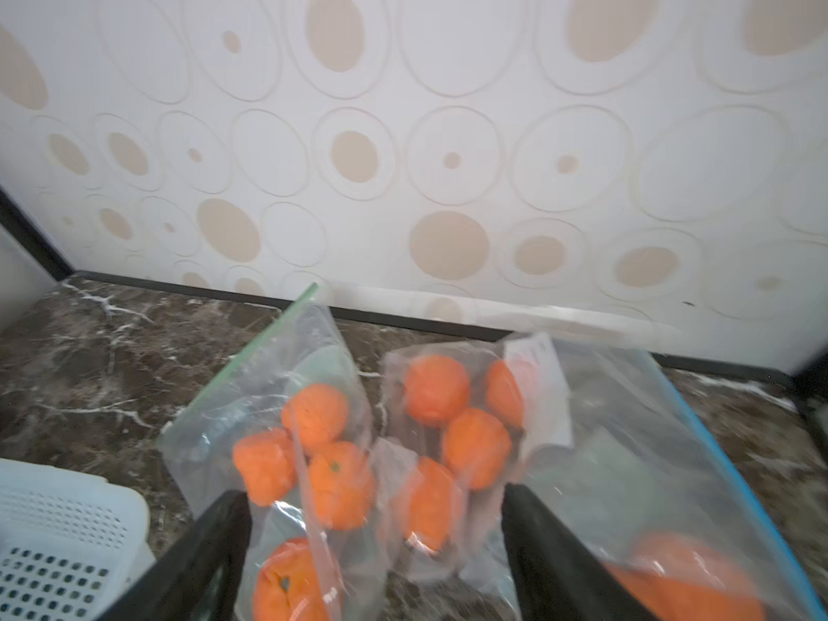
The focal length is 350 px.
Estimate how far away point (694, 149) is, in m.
0.304
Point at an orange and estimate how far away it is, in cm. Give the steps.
Position in the image: (474, 441)
Opposite edges: (456, 475), (495, 418)
Span in the image = √((495 − 456)² + (475 − 418)²) = 69 px
Actual span ≈ 6.2 cm
Distance from the camera = focal length × actual span ÷ span in the image = 350 × 6.2 ÷ 69 = 31.4 cm
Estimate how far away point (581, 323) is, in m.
0.464
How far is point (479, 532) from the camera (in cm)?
27.7
